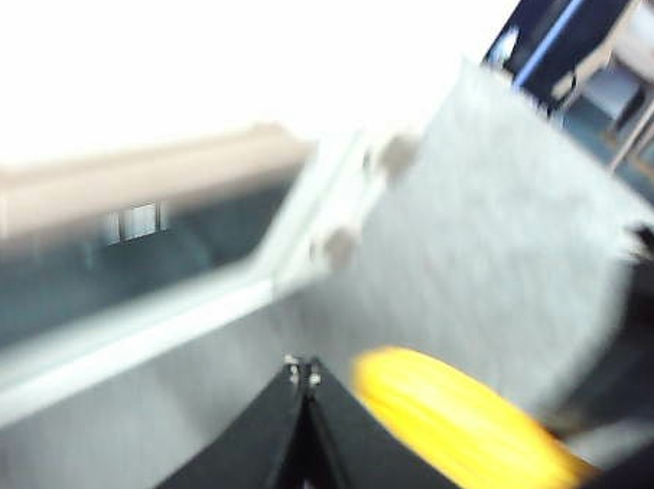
Pick the nearer of pixel 259,313 and pixel 622,341.

Pixel 622,341 is the nearer one.

Report the depth value at the handle at pixel 120,182. (Unit: cm)

The handle at pixel 120,182 sits about 19.7 cm away.

the depth at pixel 240,133 (cm)?

Somewhere near 24.7 cm.

Give the 3D distance separating the handle at pixel 120,182 and pixel 159,7. (Unit: cm)

About 6.4 cm.

How far into the scene is pixel 159,7, counting from the camera (cm)?

Depth: 21.9 cm.

Estimate the camera's range to pixel 638,486. (Unit: cm)

Depth: 22.5 cm.

is pixel 354,106 nearer to camera compared to pixel 537,245
Write 1 for yes and 0 for no.

1

